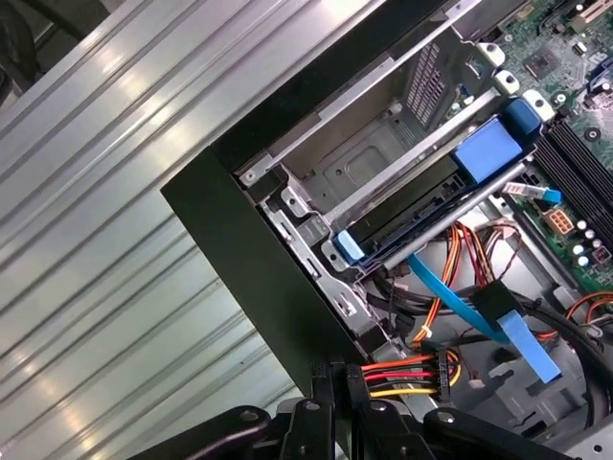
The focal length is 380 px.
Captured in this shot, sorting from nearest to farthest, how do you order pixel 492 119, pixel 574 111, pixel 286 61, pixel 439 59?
1. pixel 492 119
2. pixel 439 59
3. pixel 574 111
4. pixel 286 61

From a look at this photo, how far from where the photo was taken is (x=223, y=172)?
19.1cm

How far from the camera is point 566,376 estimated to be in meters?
0.27

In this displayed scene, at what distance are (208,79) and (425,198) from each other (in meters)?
0.28

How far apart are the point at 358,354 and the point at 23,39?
99.0 centimetres

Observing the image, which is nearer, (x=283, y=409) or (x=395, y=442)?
(x=395, y=442)

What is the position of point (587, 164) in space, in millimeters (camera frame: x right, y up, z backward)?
(227, 57, -303)

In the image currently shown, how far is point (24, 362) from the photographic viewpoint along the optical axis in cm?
40.5

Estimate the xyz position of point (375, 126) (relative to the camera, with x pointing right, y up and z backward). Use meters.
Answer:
(0.064, 0.101, -0.350)

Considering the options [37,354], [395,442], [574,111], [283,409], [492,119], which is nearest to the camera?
[395,442]

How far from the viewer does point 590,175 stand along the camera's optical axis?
30.4 centimetres

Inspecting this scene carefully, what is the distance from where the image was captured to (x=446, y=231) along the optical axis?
32.3cm

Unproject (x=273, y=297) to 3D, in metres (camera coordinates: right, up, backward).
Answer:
(-0.016, -0.031, -0.186)

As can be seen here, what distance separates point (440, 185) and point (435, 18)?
0.263 feet

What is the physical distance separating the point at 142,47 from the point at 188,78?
0.06m

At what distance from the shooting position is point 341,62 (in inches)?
7.18

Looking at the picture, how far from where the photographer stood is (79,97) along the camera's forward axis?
0.40 m

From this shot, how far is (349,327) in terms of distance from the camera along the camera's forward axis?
0.18m

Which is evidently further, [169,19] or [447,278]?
[169,19]

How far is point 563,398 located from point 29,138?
57.8cm

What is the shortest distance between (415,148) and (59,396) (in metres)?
0.43

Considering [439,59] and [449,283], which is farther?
[449,283]

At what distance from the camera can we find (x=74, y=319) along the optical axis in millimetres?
398
